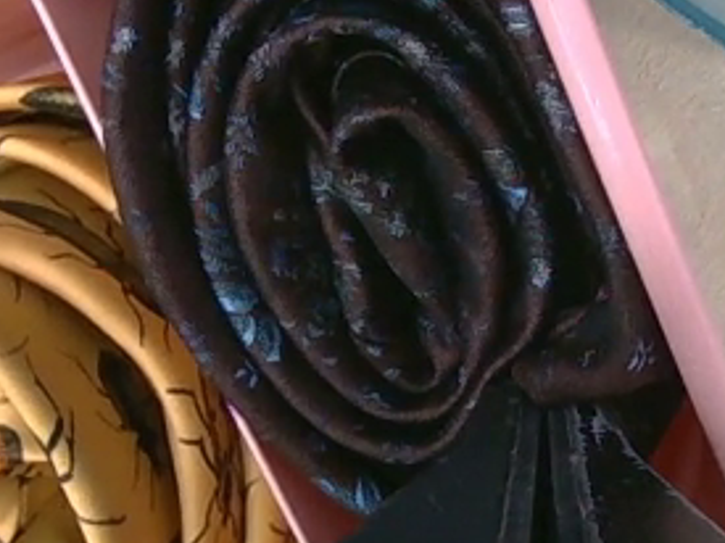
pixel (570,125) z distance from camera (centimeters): 10.7
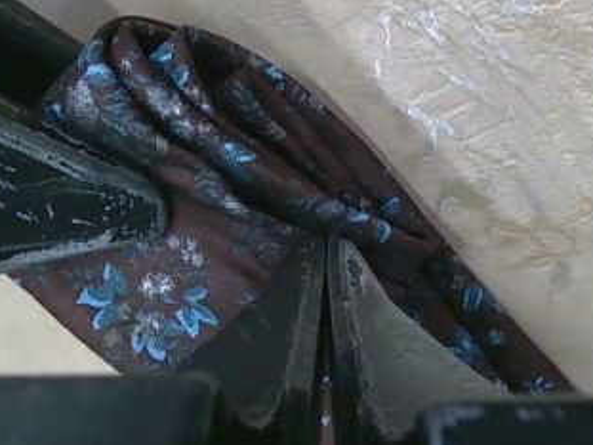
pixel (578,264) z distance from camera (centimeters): 16.1
